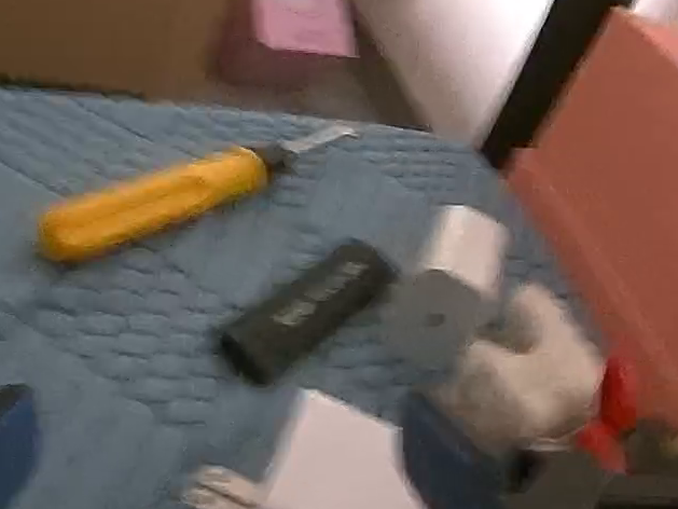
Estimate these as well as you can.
[request] Would it be wrong to deny that the yellow screwdriver located at x=87, y=225 is to the left of the black USB stick located at x=303, y=313, from the camera's perspective?
A) no
B) yes
[reply] B
[request] If the arm must stay on the far side of the yellow screwdriver located at x=87, y=225 from the black USB stick located at x=303, y=313, which side of the yellow screwdriver located at x=87, y=225 should it be on, left or right?
A) left
B) right
[reply] A
